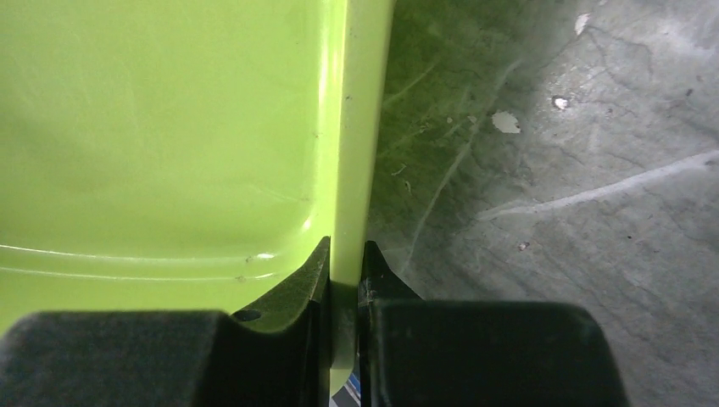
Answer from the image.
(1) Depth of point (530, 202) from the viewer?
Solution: Approximately 10.4cm
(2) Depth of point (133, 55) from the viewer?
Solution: Approximately 14.4cm
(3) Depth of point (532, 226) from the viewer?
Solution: Approximately 10.7cm
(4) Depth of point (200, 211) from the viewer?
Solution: Approximately 17.9cm
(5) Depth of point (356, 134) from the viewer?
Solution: Approximately 9.0cm
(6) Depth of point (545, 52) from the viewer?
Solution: Approximately 8.7cm
